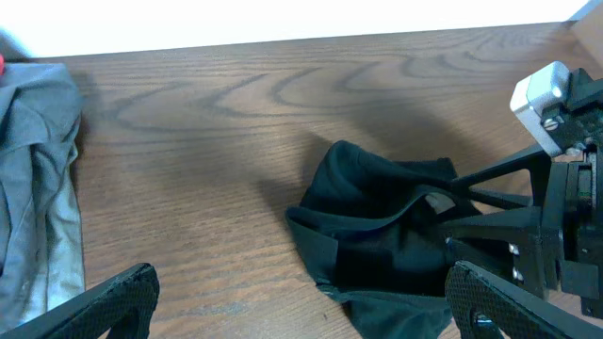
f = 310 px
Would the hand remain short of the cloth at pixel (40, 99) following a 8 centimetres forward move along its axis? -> yes
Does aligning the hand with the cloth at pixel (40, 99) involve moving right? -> no
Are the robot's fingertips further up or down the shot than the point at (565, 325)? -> up
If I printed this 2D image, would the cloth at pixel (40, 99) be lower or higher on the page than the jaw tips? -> higher
